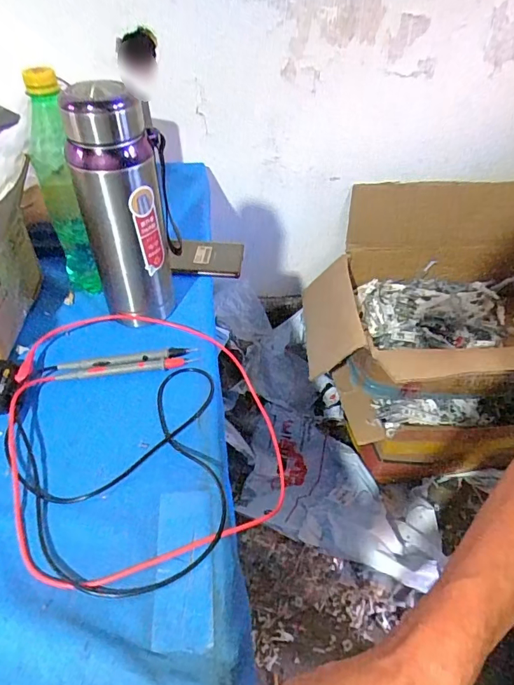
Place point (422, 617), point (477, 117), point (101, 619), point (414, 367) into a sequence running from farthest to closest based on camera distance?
point (477, 117) > point (414, 367) > point (101, 619) > point (422, 617)

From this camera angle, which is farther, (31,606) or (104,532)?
(104,532)

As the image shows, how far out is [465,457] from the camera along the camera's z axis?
97.4cm

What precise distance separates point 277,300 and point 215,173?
34.2 centimetres

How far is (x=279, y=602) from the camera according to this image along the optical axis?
88.6 centimetres

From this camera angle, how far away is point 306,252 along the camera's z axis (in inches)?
41.45

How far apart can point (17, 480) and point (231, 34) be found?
733 millimetres

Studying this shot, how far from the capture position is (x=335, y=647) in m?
0.85

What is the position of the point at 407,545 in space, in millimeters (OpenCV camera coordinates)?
(299, 405, 906)

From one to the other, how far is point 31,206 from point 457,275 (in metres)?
0.89

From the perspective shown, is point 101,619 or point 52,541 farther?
point 52,541

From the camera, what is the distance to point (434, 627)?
259 mm

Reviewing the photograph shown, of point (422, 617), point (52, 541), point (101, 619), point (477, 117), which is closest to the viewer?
point (422, 617)

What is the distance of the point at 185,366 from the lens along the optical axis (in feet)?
1.57

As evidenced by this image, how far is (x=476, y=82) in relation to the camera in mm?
849

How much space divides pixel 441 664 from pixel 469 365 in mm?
522

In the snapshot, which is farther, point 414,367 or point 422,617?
point 414,367

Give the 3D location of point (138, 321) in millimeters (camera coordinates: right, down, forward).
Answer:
(-135, -24, 520)

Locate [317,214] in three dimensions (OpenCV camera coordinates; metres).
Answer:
(0.132, -0.279, 0.989)

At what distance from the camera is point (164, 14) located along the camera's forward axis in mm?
737

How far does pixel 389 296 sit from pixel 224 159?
457 millimetres

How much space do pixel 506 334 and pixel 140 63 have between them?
2.843 ft

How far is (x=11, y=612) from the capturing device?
31.6cm
